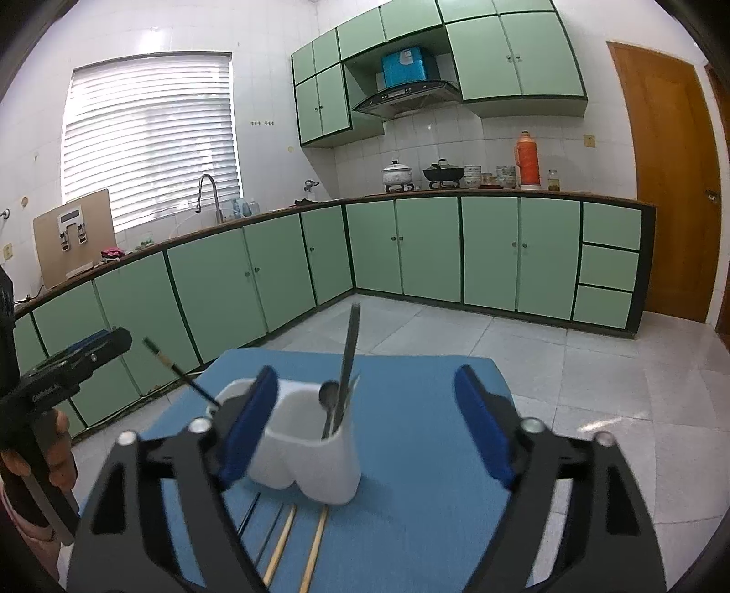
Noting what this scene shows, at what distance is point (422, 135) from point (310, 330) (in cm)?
178.5

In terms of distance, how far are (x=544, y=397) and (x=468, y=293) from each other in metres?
0.908

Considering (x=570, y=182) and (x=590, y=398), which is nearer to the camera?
(x=590, y=398)

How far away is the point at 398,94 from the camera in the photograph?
154.1 centimetres

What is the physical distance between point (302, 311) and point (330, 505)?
174.9 cm

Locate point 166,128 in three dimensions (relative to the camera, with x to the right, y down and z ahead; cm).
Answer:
(-145.3, -122.7, 132.9)

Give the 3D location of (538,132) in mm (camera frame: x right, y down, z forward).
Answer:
(1204, -1175, 1435)

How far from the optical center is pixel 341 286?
223.6cm

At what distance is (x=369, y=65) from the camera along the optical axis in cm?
177.0

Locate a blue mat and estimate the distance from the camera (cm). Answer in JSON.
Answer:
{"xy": [411, 479], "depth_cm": 27.3}

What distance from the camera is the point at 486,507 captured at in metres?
0.216

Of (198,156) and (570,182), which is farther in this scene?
(198,156)

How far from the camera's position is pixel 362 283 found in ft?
7.543

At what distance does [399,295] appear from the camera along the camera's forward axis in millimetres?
2104

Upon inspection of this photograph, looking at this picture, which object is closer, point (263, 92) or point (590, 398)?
point (590, 398)

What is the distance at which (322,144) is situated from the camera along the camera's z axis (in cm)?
235.8

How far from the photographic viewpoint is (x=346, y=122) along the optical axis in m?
1.889

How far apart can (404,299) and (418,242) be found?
471mm

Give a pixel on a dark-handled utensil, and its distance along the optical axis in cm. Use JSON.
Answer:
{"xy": [349, 361], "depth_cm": 20.3}

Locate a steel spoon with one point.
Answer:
[330,402]
